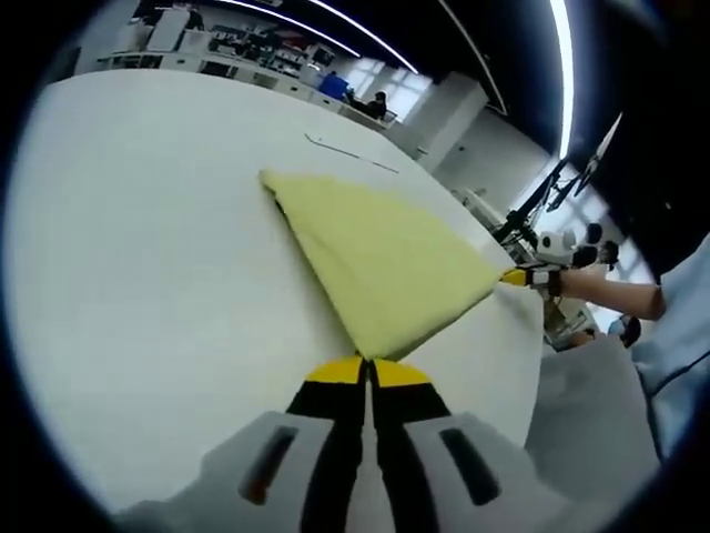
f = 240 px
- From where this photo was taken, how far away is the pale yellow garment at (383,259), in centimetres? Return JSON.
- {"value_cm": 22}
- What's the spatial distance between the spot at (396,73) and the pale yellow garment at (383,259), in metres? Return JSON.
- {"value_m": 6.51}
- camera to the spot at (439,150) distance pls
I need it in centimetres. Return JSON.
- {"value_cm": 402}
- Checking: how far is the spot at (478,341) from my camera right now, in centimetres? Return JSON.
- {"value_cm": 23}
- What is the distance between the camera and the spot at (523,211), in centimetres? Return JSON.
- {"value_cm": 93}
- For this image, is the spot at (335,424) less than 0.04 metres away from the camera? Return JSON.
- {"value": false}
